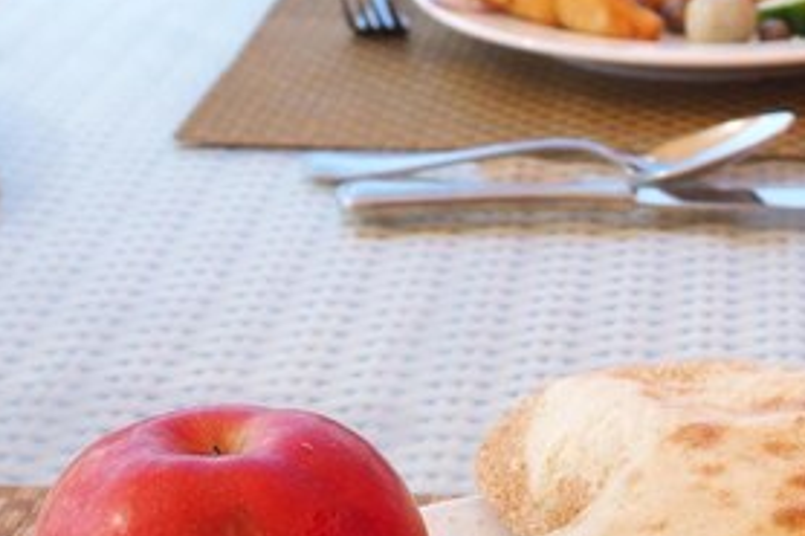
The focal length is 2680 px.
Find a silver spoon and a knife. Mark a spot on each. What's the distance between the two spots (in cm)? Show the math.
Silver spoon: at (632, 166), depth ≈ 88.8 cm
Knife: at (635, 198), depth ≈ 87.7 cm
Difference across the image ≈ 1.2 cm
Depth difference = 88.8 - 87.7 = 1.1 cm
Distance = √(difference across the image² + depth difference²) = √(1.2² + 1.1²) = 1.6 cm
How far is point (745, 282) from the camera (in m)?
0.845
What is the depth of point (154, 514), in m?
0.549
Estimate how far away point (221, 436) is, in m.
0.578
